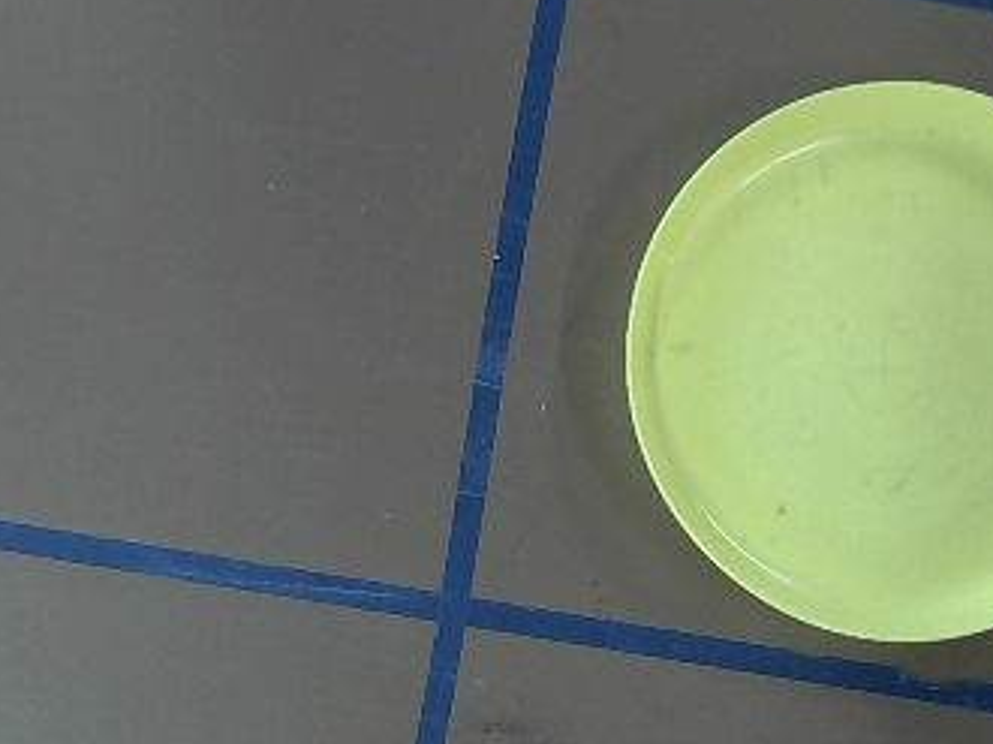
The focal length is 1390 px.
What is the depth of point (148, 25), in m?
0.468
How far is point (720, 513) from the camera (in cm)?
46.7
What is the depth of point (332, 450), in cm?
46.7
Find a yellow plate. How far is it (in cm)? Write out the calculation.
Pixel: (907, 365)
Edge pixels: (902, 82), (902, 643)
Apparent span = 643 - 82 = 561 px
Real span ≈ 18.5 cm
Distance from the camera = focal length · real span / apparent span = 1390 · 18.5 / 561 = 45.8 cm
